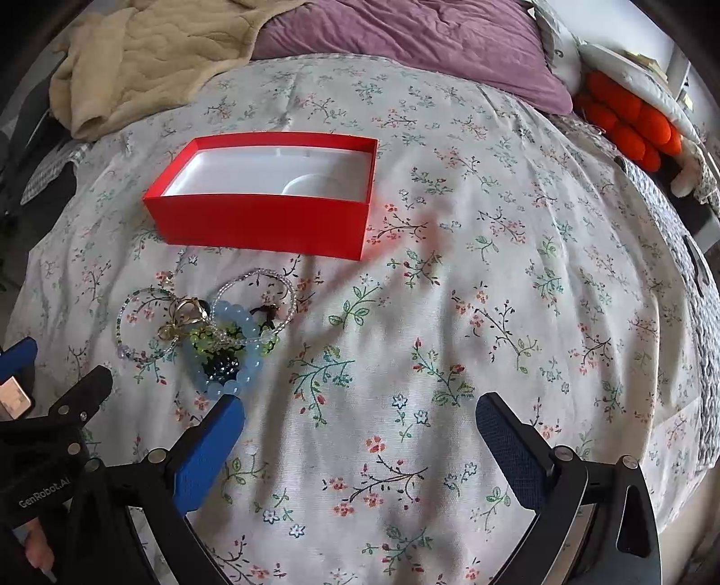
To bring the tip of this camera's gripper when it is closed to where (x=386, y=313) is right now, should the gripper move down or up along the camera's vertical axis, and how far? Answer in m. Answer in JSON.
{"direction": "up", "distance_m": 0.039}

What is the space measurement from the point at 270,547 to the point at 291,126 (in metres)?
0.42

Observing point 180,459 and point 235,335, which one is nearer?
point 180,459

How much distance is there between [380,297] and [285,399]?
0.10 m

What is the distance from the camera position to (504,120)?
0.32 meters

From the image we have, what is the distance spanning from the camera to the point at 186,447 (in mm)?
66

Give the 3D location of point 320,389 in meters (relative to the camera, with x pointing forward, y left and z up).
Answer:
(0.164, 0.025, -0.045)

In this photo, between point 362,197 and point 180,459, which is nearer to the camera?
point 180,459

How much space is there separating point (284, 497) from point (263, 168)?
0.797ft

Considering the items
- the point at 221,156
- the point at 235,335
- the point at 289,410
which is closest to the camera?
the point at 289,410

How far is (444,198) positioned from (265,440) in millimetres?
256

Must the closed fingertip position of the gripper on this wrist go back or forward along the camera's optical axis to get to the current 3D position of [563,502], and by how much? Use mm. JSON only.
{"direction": "back", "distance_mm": 86}

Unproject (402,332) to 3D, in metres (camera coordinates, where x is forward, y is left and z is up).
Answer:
(0.187, -0.028, -0.011)

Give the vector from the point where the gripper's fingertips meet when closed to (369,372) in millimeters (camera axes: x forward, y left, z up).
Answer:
(43, -4, 1)

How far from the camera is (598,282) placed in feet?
0.72

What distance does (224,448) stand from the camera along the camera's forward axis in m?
0.08

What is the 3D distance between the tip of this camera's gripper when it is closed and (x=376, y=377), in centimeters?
4.3

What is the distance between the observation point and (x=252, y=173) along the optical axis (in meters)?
0.20

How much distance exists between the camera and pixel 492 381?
0.562 ft

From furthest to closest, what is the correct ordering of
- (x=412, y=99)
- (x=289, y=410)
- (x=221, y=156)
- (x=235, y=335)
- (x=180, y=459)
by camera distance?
1. (x=412, y=99)
2. (x=221, y=156)
3. (x=235, y=335)
4. (x=289, y=410)
5. (x=180, y=459)

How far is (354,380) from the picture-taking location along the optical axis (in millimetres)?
170

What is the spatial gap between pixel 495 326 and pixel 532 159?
12.01 inches

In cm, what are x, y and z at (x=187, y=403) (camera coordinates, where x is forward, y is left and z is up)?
(15.1, 11.4, -5.7)

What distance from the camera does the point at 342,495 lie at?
13.6cm

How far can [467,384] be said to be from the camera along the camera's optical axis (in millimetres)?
170

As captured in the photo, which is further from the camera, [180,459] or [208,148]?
[208,148]

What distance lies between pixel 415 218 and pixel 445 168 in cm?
9.2
